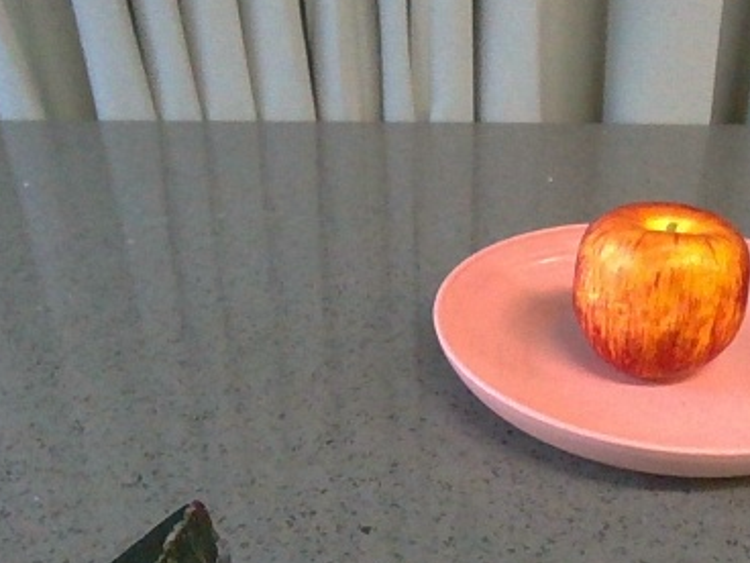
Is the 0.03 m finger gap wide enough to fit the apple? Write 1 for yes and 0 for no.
0
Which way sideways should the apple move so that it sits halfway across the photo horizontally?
Left.
